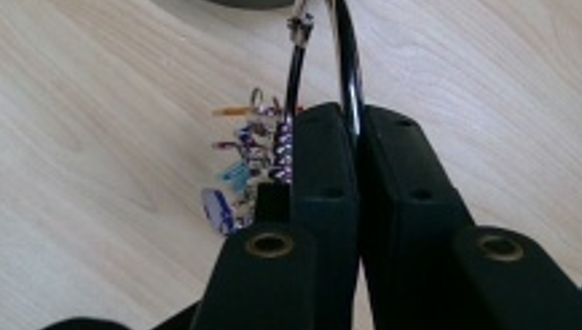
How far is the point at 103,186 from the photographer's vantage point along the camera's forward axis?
297 millimetres

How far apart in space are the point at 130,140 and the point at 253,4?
0.308 feet

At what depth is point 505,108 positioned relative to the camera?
0.340 metres

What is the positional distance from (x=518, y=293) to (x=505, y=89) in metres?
0.299

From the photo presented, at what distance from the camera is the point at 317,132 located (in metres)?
0.105

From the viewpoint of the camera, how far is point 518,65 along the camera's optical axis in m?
0.340

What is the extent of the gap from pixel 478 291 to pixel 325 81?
0.259m

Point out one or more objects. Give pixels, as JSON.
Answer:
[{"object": "keys", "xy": [248, 167]}, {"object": "metal key ring", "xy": [347, 52]}]

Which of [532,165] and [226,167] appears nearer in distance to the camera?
[226,167]

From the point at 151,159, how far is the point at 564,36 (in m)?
0.253

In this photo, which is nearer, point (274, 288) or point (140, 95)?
point (274, 288)

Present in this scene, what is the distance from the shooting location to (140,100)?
0.299 m

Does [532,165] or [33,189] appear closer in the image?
[33,189]

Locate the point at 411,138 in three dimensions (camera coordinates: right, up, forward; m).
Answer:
(0.020, 0.005, 0.098)

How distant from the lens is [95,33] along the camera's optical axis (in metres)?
0.293

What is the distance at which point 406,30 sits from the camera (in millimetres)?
326

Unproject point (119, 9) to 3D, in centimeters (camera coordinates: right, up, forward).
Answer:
(-8.7, 7.9, 29.5)

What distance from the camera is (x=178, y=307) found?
0.307 metres
